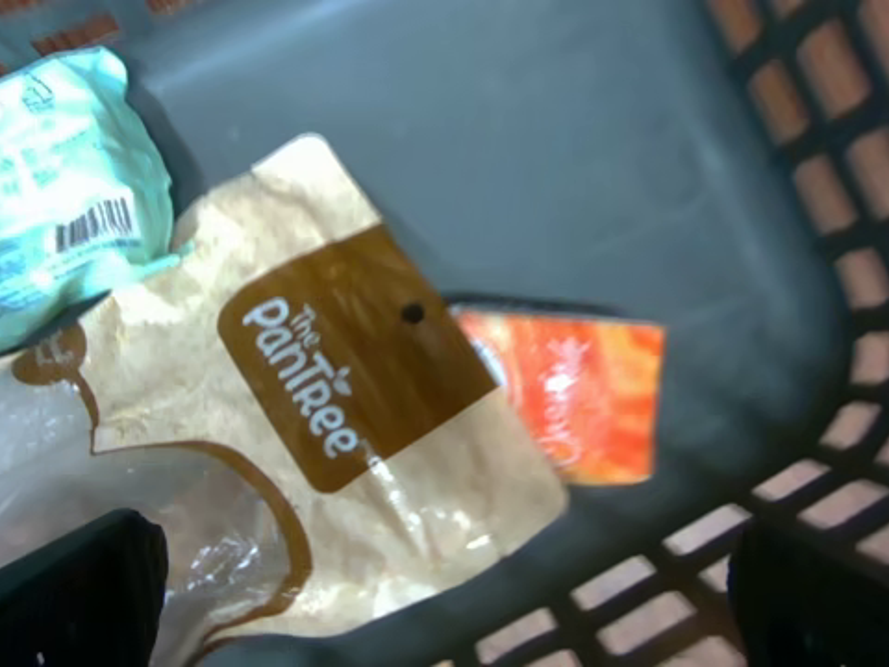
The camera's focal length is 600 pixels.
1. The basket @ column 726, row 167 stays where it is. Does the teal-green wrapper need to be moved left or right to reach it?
Right.
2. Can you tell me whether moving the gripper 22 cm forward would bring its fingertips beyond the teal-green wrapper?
Yes.
